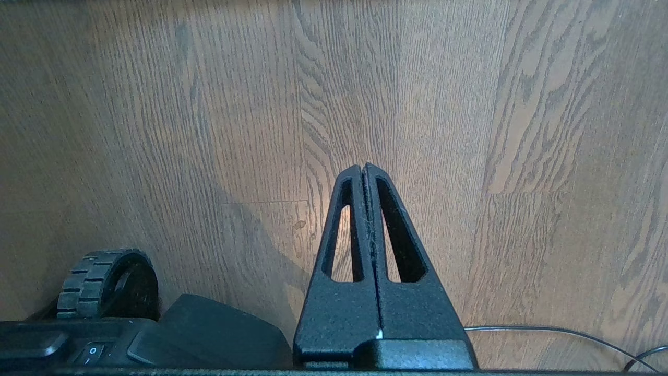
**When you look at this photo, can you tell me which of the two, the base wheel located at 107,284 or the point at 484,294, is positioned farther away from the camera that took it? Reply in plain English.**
The point at 484,294 is more distant.

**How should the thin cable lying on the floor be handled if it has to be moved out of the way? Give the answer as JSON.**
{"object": "thin cable", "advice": "Lift it gently and move it aside without yanking, pinching or sharply bending it."}

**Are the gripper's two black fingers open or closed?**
The gripper's two fingers are closed together.

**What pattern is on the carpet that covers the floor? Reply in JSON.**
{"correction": "The floor is not carpeted; it has a wood-grain plank surface."}

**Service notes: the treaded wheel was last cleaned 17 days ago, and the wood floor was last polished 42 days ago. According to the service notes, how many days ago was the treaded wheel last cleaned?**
The treaded wheel was last cleaned 17 days ago.

